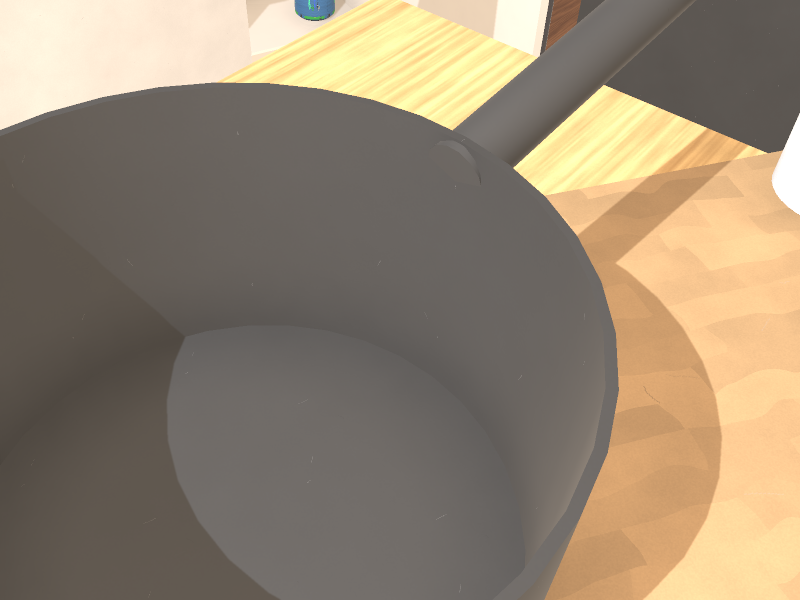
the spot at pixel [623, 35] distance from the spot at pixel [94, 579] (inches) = 9.8
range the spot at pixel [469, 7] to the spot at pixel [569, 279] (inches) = 44.4
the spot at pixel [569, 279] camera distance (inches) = 8.8
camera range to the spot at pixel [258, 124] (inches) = 10.9
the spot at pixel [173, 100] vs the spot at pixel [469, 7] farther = spot at pixel [469, 7]
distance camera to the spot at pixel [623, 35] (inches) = 11.0
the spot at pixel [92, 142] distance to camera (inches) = 10.4
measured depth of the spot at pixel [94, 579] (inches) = 10.5
